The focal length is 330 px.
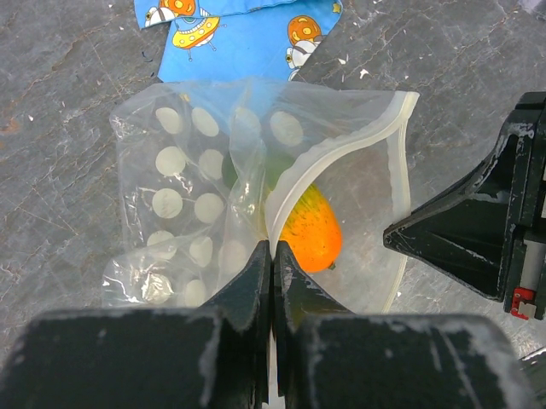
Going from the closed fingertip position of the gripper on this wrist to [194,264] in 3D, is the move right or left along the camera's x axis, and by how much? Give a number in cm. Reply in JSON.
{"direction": "left", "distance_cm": 7.8}

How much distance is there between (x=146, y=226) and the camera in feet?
1.05

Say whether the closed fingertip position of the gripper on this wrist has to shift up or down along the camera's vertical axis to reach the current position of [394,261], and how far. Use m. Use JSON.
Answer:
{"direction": "down", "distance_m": 0.040}

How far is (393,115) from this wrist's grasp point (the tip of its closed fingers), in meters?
0.10

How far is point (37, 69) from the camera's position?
1.039 ft

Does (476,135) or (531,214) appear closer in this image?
(531,214)

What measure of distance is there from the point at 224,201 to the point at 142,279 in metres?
0.11

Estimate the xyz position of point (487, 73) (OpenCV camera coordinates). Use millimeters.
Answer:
(225, -140, 353)

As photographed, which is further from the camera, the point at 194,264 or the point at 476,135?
the point at 476,135

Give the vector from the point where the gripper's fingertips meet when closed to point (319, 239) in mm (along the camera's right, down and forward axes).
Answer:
(30, 4, 72)

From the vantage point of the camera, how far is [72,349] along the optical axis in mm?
31

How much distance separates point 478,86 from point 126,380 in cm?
42.0

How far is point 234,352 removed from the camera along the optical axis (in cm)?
4.4

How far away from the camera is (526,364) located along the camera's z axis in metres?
0.36

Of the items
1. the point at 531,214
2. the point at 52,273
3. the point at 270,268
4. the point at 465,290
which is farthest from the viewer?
the point at 465,290

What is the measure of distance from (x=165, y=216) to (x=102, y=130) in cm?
10.4

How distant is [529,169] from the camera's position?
138 mm

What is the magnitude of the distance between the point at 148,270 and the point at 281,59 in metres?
0.25

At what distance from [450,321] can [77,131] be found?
14.42 inches

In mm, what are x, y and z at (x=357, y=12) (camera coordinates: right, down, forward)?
(82, -199, 342)

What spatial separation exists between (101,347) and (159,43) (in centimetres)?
35.5

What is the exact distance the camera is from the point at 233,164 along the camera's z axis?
31.0 cm

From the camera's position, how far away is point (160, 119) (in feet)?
1.04

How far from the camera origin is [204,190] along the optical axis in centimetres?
32.2

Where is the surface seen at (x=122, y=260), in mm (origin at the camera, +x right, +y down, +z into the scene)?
(-152, 55, 322)

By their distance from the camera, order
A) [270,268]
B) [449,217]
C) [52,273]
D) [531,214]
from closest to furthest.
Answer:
[270,268] → [531,214] → [449,217] → [52,273]

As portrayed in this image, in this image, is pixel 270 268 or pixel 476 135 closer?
pixel 270 268
